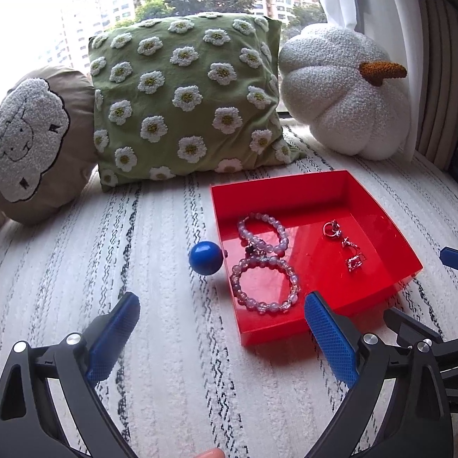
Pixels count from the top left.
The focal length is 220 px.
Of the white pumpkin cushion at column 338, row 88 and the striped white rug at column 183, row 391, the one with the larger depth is the white pumpkin cushion.
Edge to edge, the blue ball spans 33 mm.
